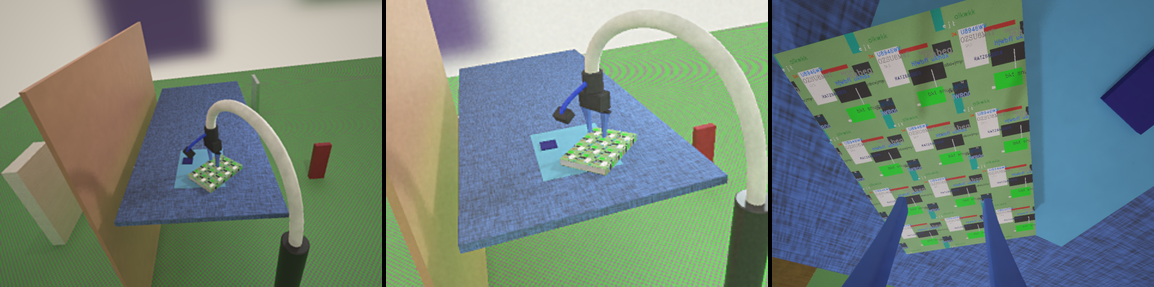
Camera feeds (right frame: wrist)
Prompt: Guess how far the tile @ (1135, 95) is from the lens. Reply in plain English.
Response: Depth: 0.155 m.

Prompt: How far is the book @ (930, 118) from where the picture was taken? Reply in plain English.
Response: That's 0.145 m.

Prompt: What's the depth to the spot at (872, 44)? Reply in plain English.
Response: The camera is 0.119 m from the spot at (872, 44).

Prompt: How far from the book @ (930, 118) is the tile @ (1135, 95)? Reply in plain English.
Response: Straight line: 0.161 m.

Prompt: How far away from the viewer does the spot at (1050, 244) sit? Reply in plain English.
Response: I'd say 0.267 m.

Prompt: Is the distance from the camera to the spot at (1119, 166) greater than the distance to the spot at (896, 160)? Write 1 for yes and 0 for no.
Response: 1

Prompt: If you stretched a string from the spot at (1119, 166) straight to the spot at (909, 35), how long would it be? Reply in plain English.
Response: The distance is about 0.223 m.

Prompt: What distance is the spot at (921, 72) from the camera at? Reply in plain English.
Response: Roughly 0.128 m.

